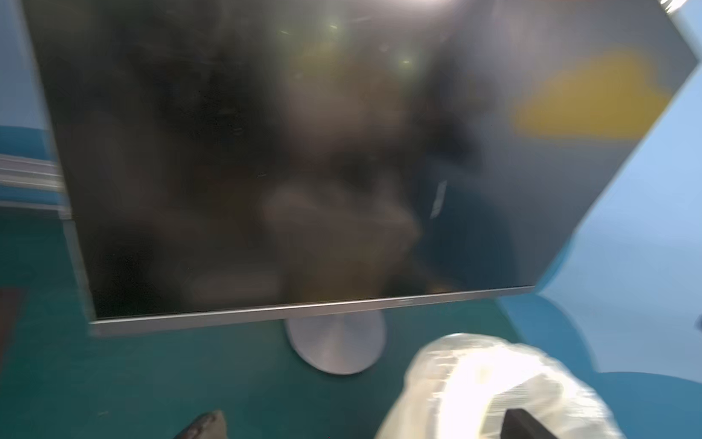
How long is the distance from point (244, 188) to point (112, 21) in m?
0.10

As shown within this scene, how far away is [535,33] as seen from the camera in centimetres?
24.3

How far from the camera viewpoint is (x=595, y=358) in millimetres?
605

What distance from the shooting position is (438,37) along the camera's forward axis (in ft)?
0.71

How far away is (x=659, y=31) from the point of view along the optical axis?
0.962 feet

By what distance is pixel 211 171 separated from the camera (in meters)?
0.20

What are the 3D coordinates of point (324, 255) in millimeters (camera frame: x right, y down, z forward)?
(-25, 35, 277)

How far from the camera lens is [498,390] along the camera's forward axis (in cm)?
24.6

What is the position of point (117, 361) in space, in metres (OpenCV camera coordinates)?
(-0.304, 0.173, 0.373)

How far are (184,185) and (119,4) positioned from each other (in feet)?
0.29

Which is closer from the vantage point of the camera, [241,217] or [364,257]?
[241,217]

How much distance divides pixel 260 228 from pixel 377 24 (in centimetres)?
16.0

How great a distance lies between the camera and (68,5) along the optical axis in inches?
5.89

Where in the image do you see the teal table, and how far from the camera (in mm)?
(94, 396), 340 mm

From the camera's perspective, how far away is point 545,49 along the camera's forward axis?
9.99 inches

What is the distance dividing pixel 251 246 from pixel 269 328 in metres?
0.28

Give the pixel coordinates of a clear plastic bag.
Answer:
(472, 396)

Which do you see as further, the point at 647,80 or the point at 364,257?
the point at 647,80

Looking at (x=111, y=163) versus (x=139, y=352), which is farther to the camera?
(x=139, y=352)
